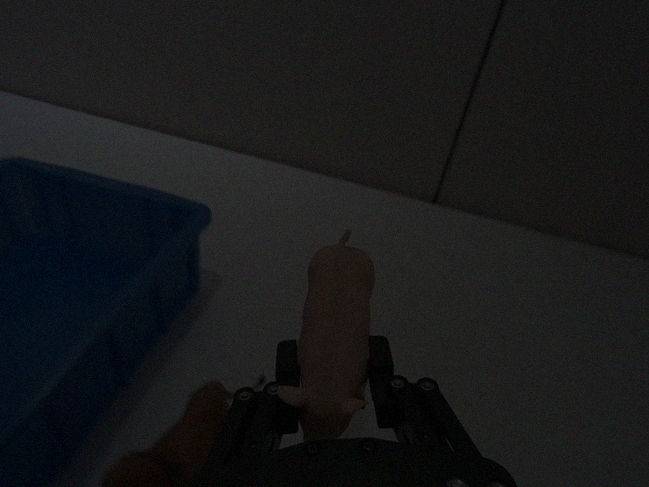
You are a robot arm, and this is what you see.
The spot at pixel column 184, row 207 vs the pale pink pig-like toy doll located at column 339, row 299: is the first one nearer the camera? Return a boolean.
False
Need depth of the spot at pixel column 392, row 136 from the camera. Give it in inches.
20.1 in
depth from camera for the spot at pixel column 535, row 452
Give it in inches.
10.7 in
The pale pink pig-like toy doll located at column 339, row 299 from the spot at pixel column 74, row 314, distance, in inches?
9.3 in
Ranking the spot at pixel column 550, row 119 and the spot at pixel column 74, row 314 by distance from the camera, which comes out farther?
The spot at pixel column 550, row 119
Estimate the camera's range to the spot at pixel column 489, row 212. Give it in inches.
20.9 in
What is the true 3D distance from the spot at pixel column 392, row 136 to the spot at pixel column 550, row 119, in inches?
6.8 in
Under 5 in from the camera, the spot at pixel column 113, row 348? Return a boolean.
False
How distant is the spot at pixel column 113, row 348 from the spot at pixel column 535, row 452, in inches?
10.8 in
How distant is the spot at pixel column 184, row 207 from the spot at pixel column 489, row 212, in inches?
15.1 in
